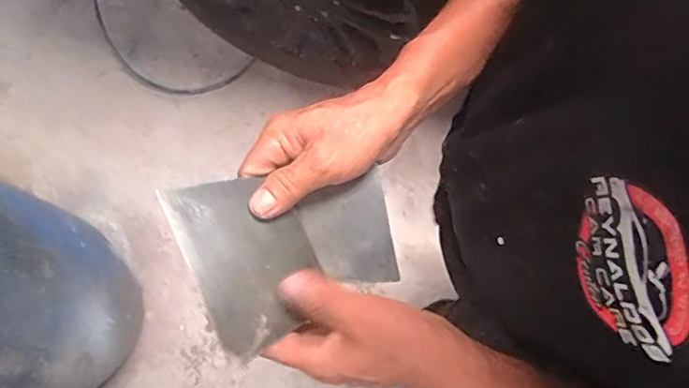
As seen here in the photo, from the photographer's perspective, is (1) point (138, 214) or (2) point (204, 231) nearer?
(2) point (204, 231)

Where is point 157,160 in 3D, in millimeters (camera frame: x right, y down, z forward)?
(-530, -94, 1526)

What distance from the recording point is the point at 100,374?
4.033 feet

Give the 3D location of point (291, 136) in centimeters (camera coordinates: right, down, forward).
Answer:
(-3.7, -4.0, 37.6)

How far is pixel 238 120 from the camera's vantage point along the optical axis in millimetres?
1577

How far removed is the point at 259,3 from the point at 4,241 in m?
0.769

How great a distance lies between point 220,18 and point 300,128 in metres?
1.113

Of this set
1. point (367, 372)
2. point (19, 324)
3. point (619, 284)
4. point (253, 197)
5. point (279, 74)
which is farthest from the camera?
point (279, 74)

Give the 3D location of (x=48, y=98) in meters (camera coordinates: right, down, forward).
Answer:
(-0.894, -0.287, 1.624)

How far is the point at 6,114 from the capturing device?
1605 millimetres

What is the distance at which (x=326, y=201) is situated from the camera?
39.5cm

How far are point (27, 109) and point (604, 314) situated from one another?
5.774 feet

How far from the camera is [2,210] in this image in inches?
36.24

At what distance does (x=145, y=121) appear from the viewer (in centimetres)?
155.3

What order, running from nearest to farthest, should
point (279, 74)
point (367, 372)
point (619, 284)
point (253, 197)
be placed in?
point (619, 284)
point (367, 372)
point (253, 197)
point (279, 74)

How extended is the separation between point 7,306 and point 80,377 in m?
0.347

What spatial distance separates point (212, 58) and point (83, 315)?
2.801 feet

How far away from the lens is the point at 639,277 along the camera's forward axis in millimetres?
236

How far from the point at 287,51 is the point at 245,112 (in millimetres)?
226

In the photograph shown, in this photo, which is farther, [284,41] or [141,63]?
[141,63]

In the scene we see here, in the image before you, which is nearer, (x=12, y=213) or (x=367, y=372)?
(x=367, y=372)

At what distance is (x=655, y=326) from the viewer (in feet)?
0.769

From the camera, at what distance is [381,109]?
37.8 centimetres
